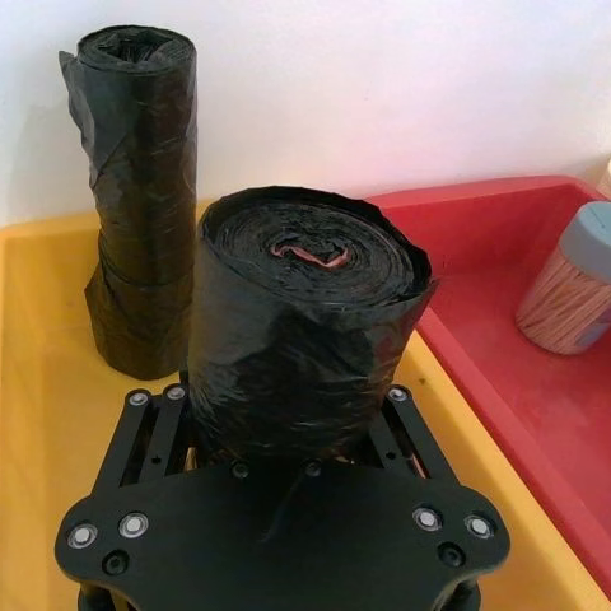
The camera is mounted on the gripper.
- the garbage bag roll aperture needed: 4.9cm
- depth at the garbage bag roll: 9.4cm
